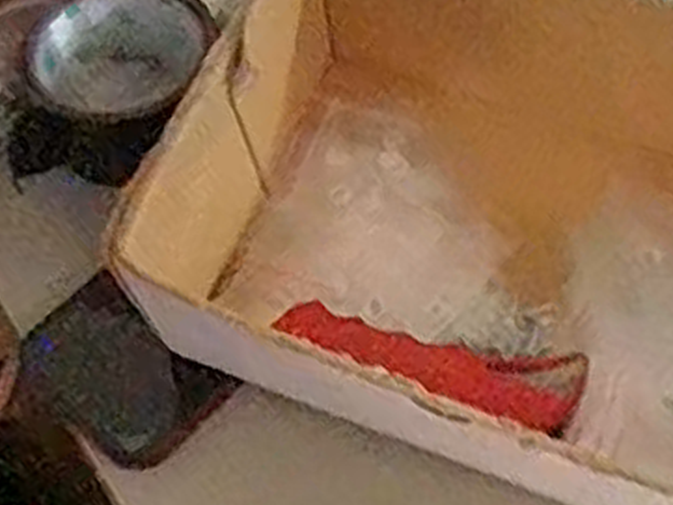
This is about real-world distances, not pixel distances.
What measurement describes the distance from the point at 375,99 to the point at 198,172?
0.103 m

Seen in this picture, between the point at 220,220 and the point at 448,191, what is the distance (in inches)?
3.80

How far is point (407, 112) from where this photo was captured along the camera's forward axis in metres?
0.473

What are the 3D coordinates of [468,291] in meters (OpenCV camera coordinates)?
(0.053, 0.016, 0.436)

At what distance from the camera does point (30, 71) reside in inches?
20.91

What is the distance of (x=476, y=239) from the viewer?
44.8 cm

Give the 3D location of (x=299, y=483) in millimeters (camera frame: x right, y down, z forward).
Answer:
(-14, 88, 419)

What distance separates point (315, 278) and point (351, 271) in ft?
0.048

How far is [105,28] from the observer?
546 mm

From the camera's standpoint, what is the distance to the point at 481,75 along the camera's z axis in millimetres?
464

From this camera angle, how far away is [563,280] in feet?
1.425

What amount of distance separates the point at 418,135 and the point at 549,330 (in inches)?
4.11

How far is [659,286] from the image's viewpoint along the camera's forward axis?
0.429 m

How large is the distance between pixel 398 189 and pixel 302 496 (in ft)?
0.440

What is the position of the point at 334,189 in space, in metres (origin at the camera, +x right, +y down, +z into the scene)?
(-0.001, -0.027, 0.468)

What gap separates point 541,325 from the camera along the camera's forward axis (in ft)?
1.398

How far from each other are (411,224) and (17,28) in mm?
222

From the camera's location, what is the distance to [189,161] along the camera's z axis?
1.310 ft
